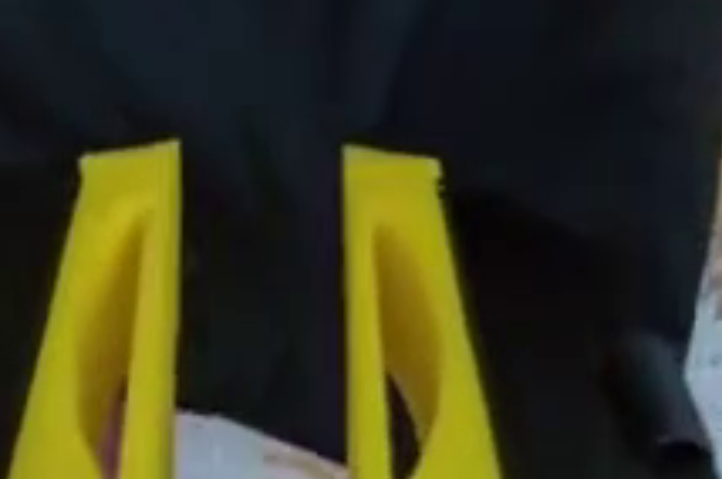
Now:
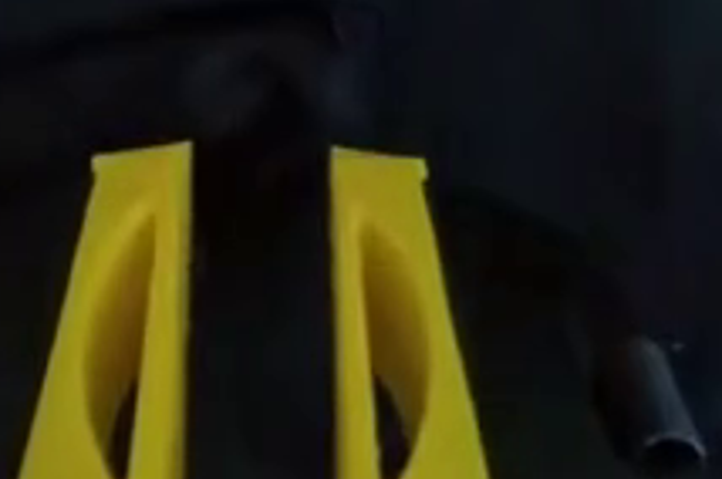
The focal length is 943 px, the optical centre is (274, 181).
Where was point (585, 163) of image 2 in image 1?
out of view
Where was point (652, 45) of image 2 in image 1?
out of view
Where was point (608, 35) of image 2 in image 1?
out of view
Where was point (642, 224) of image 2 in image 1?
out of view
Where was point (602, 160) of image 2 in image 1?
out of view
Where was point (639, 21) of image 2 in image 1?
out of view
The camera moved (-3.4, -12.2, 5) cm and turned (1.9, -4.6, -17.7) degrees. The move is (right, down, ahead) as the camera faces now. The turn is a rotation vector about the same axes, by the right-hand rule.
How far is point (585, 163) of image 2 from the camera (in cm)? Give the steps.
In image 1: out of view, so can't triangulate
Estimated depth ≈ 15.4 cm
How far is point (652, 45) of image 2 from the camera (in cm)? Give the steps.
In image 1: out of view, so can't triangulate
Estimated depth ≈ 14.7 cm
